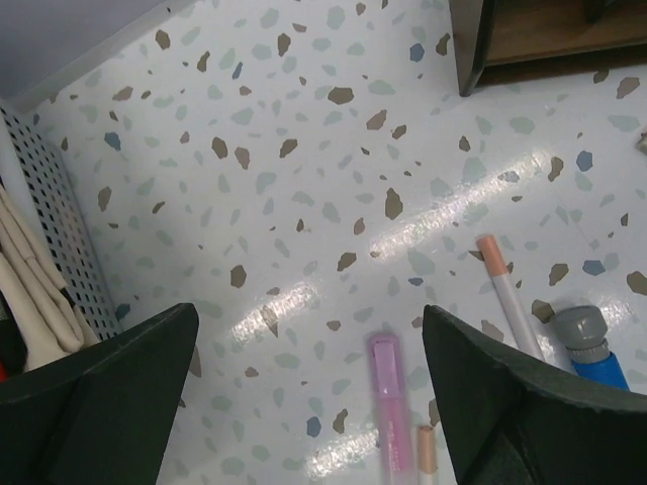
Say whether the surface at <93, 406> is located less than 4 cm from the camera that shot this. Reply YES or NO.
NO
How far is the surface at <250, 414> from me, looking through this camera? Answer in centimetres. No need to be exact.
32 cm
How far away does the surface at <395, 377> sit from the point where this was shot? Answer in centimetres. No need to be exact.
30 cm
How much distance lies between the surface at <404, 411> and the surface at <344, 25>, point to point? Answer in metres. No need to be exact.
0.32 m
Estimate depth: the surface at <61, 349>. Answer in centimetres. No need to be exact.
20 cm
